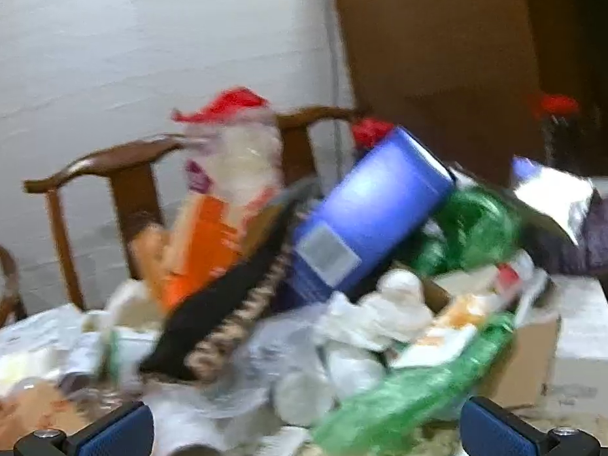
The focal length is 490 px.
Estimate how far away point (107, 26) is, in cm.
119.1
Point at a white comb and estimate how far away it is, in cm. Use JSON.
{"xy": [276, 449], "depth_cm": 26.3}
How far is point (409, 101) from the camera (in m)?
1.304
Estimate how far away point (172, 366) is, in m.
0.278
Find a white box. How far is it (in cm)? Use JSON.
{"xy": [584, 381], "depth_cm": 24.0}
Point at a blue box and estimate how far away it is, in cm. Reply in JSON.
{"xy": [399, 184], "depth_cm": 33.8}
